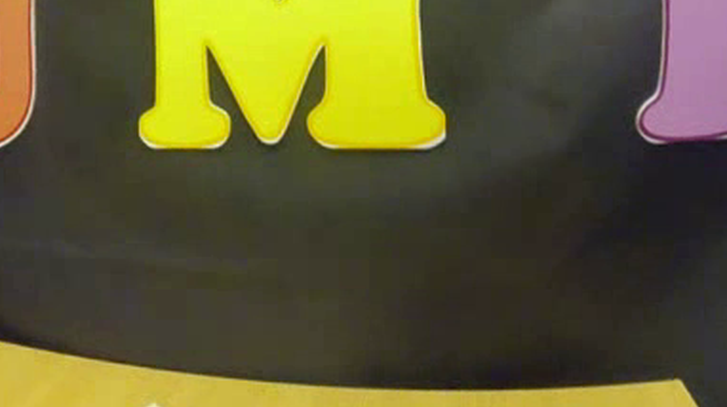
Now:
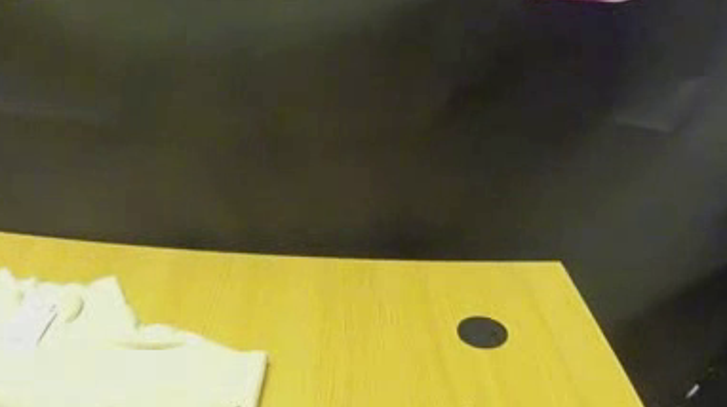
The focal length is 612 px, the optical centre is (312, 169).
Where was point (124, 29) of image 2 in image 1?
[271, 188]
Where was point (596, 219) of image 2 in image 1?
[715, 340]
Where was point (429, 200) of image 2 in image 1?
[561, 336]
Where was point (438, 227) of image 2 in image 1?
[569, 359]
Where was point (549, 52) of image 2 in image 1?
[666, 187]
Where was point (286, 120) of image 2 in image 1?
[429, 269]
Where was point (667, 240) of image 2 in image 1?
out of view
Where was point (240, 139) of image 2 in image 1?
[385, 287]
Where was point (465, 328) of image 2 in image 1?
out of view
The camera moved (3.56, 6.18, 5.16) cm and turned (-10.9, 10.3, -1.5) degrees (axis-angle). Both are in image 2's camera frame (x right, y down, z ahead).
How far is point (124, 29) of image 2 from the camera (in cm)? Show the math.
Same point in image 1: (271, 188)
Lens distortion: too large to triangulate
Depth by eye ~ 64.3 cm
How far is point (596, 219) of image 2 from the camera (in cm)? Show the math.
Same point in image 1: (715, 340)
Lens distortion: too large to triangulate
Depth by eye ~ 73.8 cm
